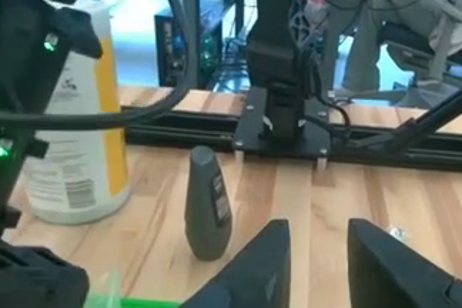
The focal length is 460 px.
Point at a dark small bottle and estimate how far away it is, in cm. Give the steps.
Pixel: (208, 210)
Opposite edges: (186, 203), (228, 203)
Span in the image = 228 - 186 = 42 px
Real span ≈ 3.8 cm
Depth = focal length · real span / span in the image = 460 · 3.8 / 42 = 41.6 cm
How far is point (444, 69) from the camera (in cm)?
215.9
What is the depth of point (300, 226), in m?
0.50
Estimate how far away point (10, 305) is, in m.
0.19
